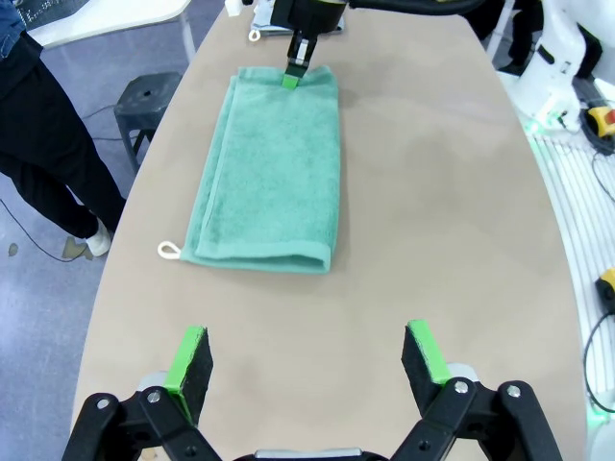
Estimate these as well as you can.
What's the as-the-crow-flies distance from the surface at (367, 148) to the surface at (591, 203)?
0.59 meters.
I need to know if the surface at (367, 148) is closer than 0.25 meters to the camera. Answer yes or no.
No.
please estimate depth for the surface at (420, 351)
0.11 meters.
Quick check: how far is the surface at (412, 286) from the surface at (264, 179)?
0.22 meters.
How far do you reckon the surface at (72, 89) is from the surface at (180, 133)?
2.30 meters.
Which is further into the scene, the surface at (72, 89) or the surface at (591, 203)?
The surface at (72, 89).
